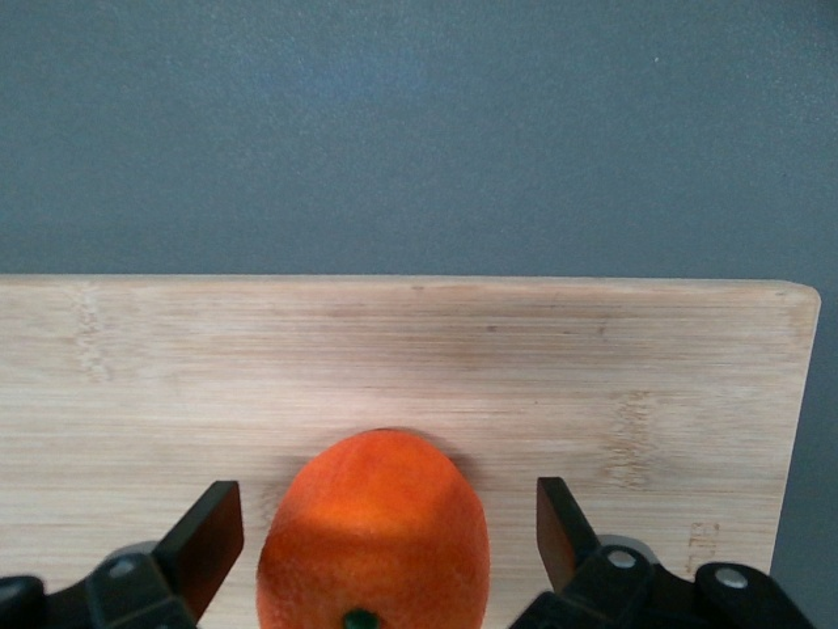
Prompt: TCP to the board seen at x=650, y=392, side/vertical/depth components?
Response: 85 mm right, then 38 mm up, then 5 mm forward

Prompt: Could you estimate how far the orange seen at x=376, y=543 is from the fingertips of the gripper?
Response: 36 mm

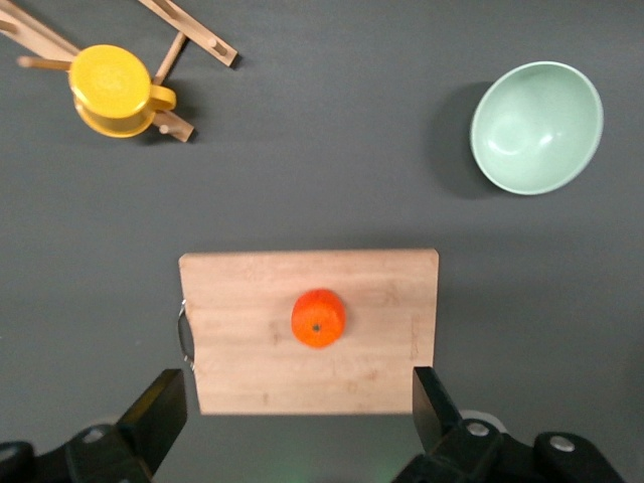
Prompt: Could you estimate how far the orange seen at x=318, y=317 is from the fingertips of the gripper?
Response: 292 mm

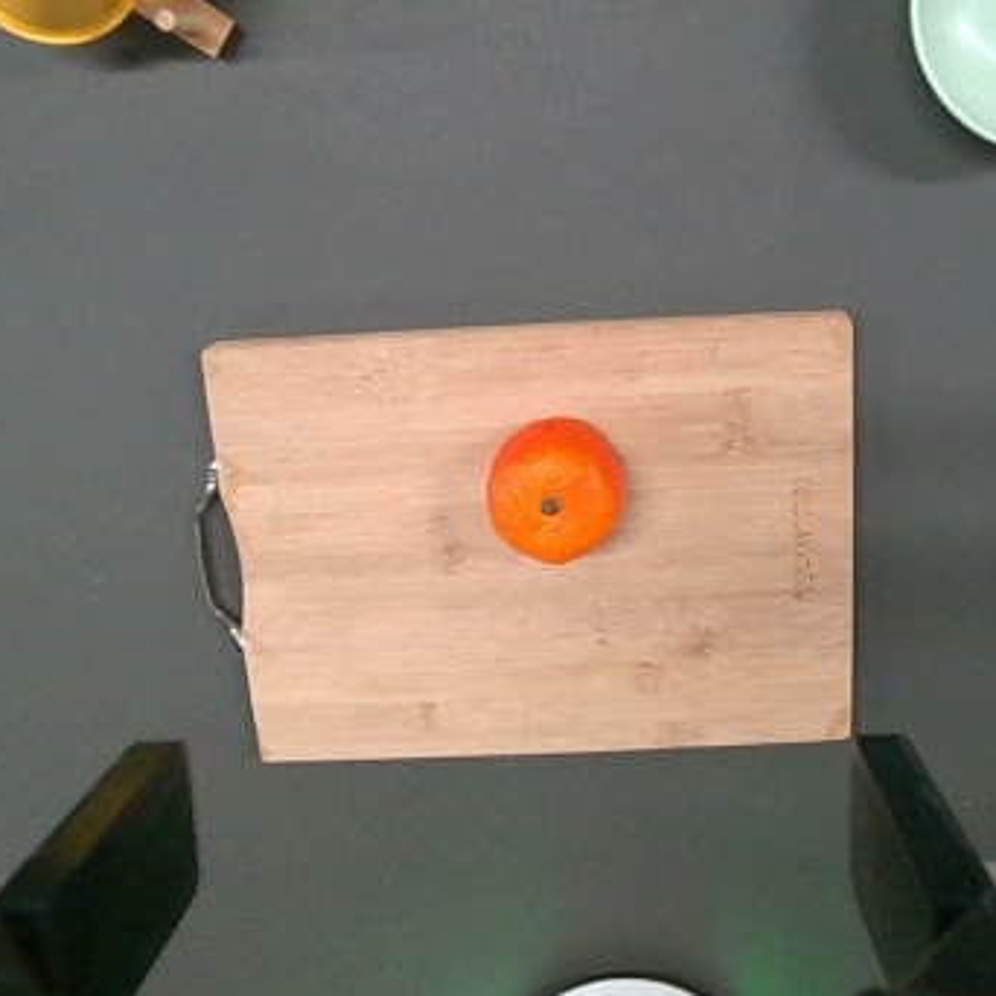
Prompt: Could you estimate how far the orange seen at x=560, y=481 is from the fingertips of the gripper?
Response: 365 mm

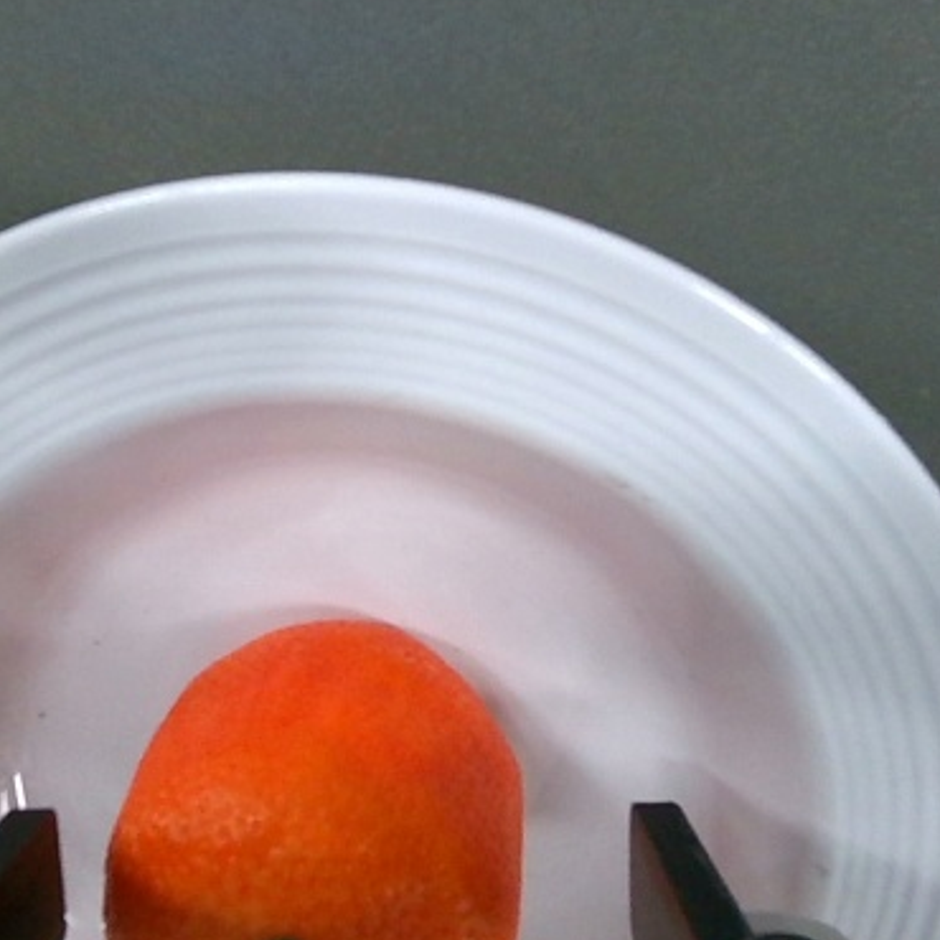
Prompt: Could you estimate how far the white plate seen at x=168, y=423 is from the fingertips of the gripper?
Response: 80 mm

